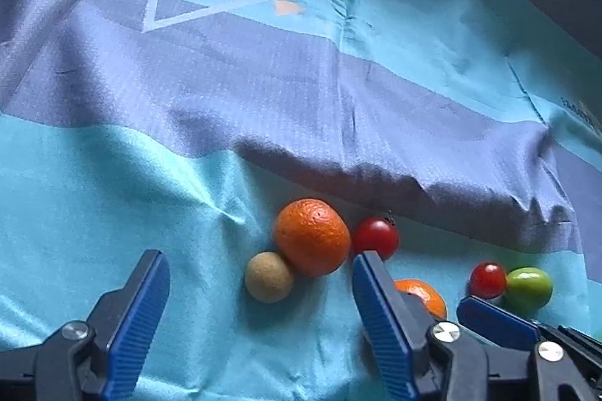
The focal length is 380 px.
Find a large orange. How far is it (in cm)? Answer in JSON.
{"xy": [313, 242], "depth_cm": 18.3}
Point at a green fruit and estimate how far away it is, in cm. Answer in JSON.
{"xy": [530, 286], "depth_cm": 20.7}
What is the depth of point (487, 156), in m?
0.29
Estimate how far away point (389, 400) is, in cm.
17.2
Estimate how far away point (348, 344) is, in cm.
18.9
